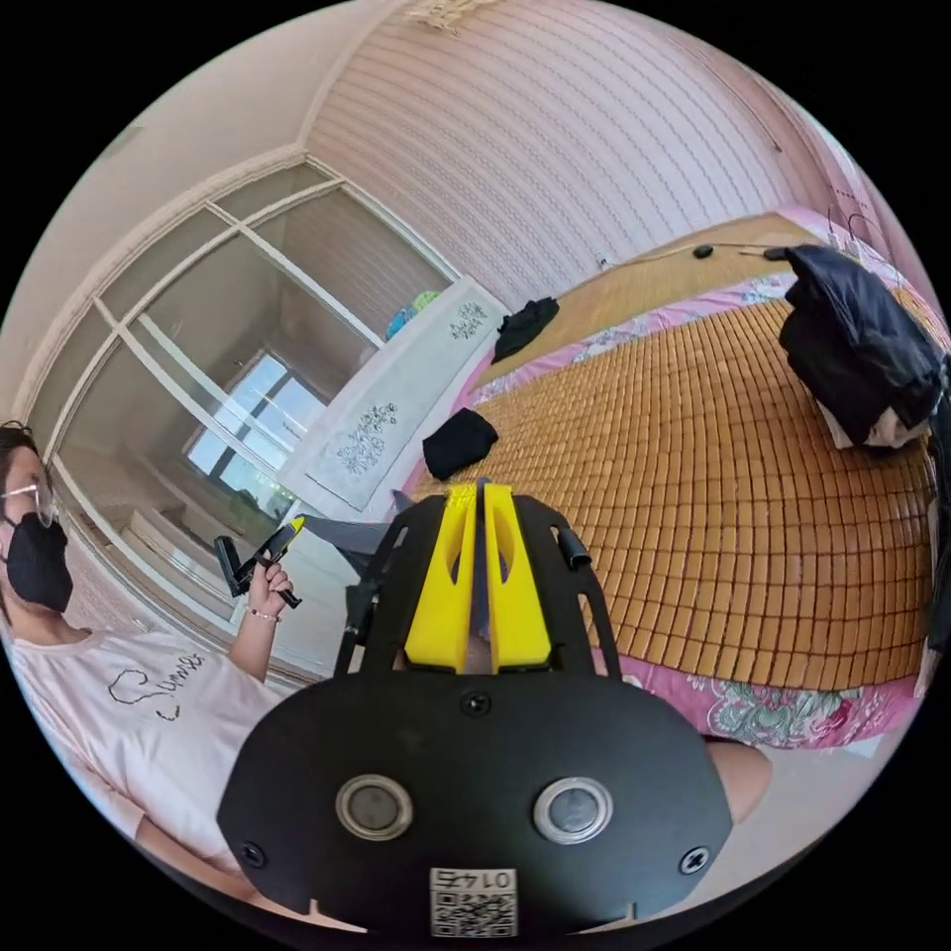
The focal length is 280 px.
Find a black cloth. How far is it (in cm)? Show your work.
Pixel: (464, 437)
Opposite edges: (429, 470), (486, 421)
Size in the image = sqrt((486 - 429)^2 + (470 - 421)^2) = 75 px
True size ≈ 26.8 cm
Distance = focal length * true size / size in the image = 280 * 26.8 / 75 = 100.1 cm
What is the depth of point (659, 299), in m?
0.684
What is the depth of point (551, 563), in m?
0.079
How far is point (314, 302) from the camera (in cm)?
119.1
